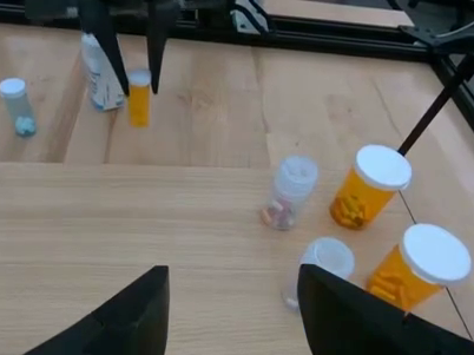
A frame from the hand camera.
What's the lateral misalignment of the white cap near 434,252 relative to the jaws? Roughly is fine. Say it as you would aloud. Right fifteen centimetres.
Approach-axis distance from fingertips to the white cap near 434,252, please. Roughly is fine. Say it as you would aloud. Thirteen centimetres.
